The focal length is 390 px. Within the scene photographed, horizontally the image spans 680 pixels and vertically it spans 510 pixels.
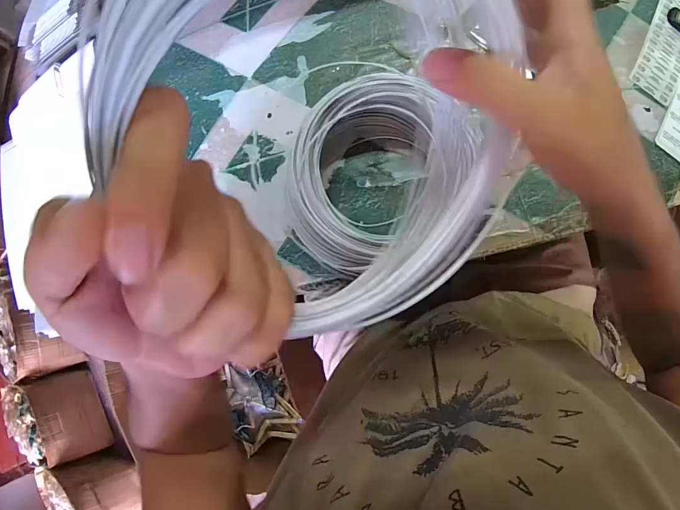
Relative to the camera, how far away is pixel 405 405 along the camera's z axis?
30.1 cm

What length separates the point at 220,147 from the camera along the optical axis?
0.462 m

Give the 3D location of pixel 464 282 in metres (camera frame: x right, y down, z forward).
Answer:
(0.180, 0.042, 0.545)

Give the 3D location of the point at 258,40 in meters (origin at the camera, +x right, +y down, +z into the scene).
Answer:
(-0.122, -0.273, 0.452)

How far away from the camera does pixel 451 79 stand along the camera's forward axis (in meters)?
0.149

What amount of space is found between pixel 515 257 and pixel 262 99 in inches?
16.03

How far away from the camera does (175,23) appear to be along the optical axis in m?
0.475

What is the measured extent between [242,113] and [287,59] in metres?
0.086

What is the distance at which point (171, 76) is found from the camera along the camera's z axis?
0.483 metres

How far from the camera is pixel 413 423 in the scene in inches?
10.61

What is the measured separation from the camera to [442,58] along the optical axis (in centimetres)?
14.9

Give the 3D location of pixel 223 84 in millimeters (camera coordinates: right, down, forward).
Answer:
(-164, -214, 461)

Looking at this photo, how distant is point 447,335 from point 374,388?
97mm

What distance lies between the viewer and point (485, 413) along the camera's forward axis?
0.246 m

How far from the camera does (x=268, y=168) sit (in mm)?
447
